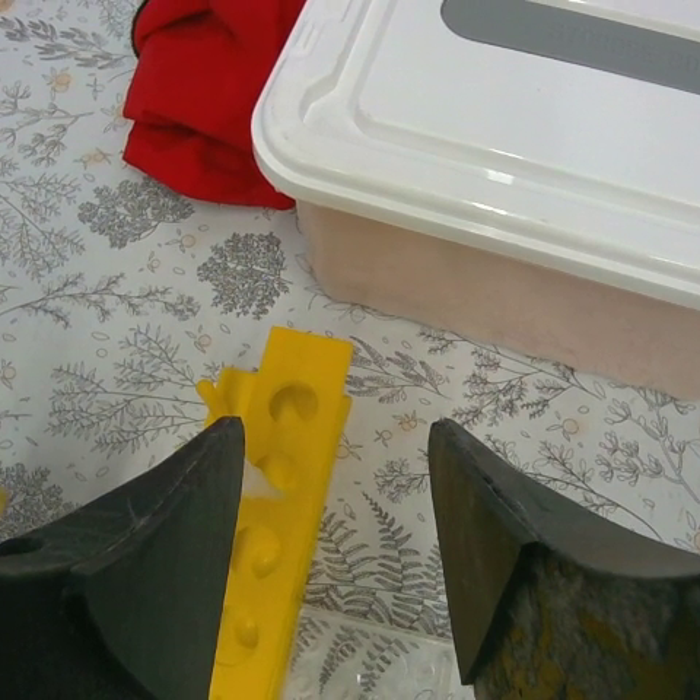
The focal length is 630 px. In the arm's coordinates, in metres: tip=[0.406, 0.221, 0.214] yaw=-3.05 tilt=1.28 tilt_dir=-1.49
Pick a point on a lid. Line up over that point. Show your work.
Lid: at (686, 149)
Spot straight below the gripper: (336, 544)
Offset right in the picture ~ 0.141 m
Offset up in the picture ~ 0.134 m
Picture right, in the arm's axes = (cos(yaw), sin(yaw)) = (cos(-3.05), sin(-3.05)) = (-0.996, -0.091)
Picture up, in the arm's axes = (-sin(yaw), cos(yaw)) = (0.091, -0.996)
Move = offset right * picture right + offset up * picture up = 0.141 * (-0.996, -0.091) + 0.134 * (0.091, -0.996) = (-0.128, -0.146) m
New position = tip + move = (0.406, 0.221) + (-0.128, -0.146) = (0.278, 0.075) m
Length of the move = sqrt((-0.128)**2 + (-0.146)**2) = 0.194 m
Lined up already (within 0.02 m)? 0.194 >= 0.02, so no
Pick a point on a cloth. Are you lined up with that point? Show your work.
Cloth: at (210, 43)
Spot straight below the gripper: (336, 544)
Offset right in the picture ~ -0.080 m
Offset up in the picture ~ 0.306 m
Picture right, in the arm's axes = (cos(yaw), sin(yaw)) = (cos(-3.05), sin(-3.05)) = (-0.996, -0.091)
Picture up, in the arm's axes = (-sin(yaw), cos(yaw)) = (0.091, -0.996)
Move = offset right * picture right + offset up * picture up = -0.080 * (-0.996, -0.091) + 0.306 * (0.091, -0.996) = (0.108, -0.297) m
New position = tip + move = (0.406, 0.221) + (0.108, -0.297) = (0.514, -0.076) m
Length of the move = sqrt(0.108**2 + (-0.297)**2) = 0.316 m
Lined up (within 0.02 m)? 0.316 >= 0.02, so no
